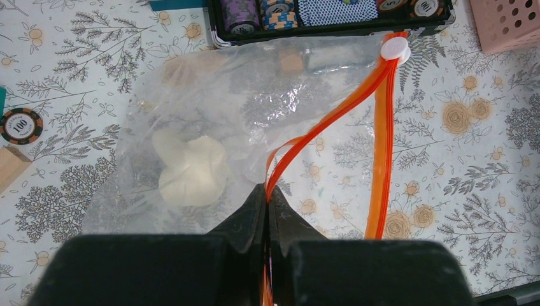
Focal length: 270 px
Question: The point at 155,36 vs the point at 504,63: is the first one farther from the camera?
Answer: No.

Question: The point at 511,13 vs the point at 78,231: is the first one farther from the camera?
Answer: Yes.

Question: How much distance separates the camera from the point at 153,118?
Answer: Roughly 12.3 in.

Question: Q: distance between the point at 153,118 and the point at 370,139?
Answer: Roughly 10.4 in.

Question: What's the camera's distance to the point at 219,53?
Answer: Roughly 12.9 in.

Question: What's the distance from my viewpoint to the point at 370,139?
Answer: Roughly 13.6 in.

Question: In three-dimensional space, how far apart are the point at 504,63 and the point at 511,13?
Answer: Roughly 2.9 in.

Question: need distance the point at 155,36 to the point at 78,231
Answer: Roughly 9.2 in.

